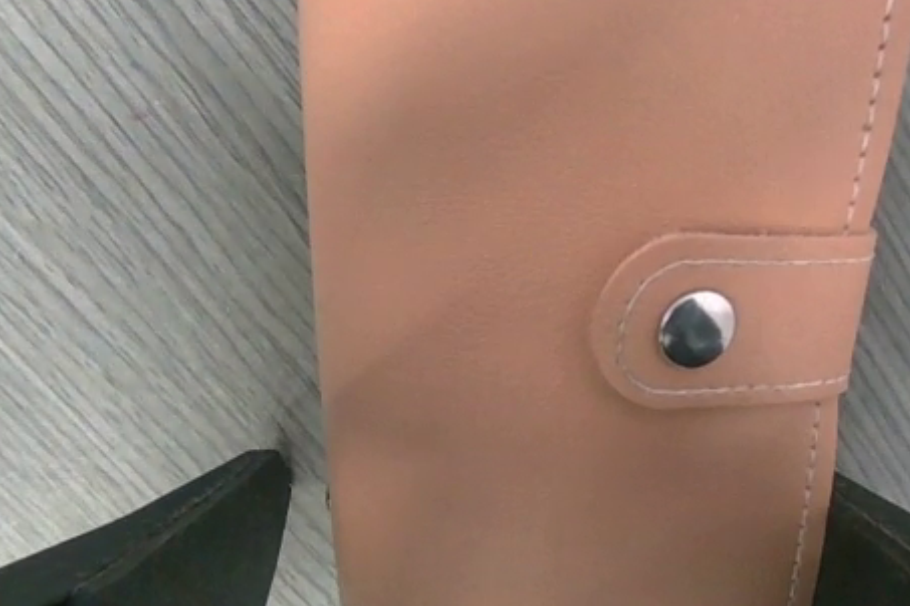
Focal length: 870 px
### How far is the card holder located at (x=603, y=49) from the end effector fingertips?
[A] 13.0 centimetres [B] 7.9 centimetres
[B] 7.9 centimetres

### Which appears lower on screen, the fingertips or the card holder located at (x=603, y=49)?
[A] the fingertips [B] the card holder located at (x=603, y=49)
[A] the fingertips

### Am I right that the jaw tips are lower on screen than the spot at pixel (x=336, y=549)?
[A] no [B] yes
[A] no

